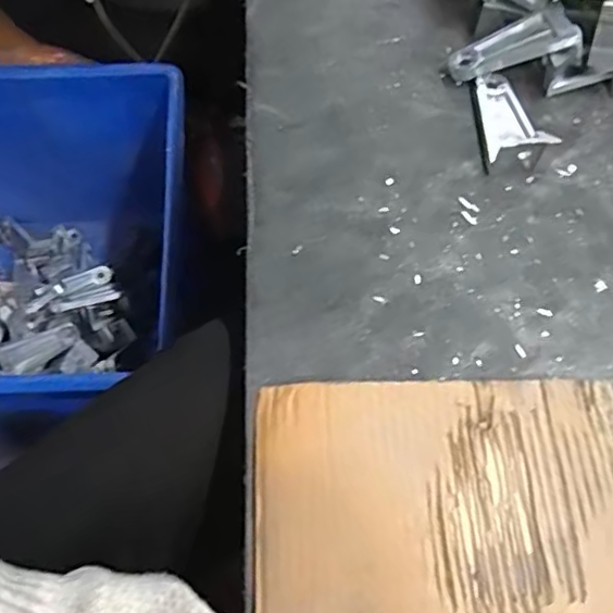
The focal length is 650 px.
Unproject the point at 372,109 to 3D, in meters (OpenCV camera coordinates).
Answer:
(0.051, -0.153, 0.504)

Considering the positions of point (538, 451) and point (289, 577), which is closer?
point (289, 577)

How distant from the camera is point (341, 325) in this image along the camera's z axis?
40.9cm

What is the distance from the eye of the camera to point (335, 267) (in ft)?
1.413

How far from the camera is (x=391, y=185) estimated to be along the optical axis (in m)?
0.467

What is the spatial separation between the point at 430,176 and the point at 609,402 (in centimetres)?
19.6

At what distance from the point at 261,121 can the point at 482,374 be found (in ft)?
0.823

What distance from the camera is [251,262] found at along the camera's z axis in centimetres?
42.8

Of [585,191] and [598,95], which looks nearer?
[585,191]

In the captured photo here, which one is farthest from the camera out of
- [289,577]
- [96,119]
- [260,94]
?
[96,119]

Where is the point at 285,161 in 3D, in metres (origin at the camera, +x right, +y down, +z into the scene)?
(-0.015, -0.106, 0.473)

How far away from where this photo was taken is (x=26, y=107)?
31.46 inches

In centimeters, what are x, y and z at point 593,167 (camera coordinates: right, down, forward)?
(21.3, -10.3, 48.0)

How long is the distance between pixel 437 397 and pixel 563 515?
9.1 centimetres

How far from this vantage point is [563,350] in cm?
40.6

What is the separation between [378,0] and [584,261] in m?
0.296

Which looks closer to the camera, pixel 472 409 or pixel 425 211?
pixel 472 409

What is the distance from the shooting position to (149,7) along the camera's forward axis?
2.488 feet

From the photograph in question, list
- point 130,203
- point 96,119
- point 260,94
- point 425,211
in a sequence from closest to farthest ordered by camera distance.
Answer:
point 425,211
point 260,94
point 96,119
point 130,203

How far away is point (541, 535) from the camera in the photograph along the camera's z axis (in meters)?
0.347

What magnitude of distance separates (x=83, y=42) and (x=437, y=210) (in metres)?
0.725

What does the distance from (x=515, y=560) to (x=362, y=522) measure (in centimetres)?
8.2

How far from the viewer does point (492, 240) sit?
44.5 centimetres
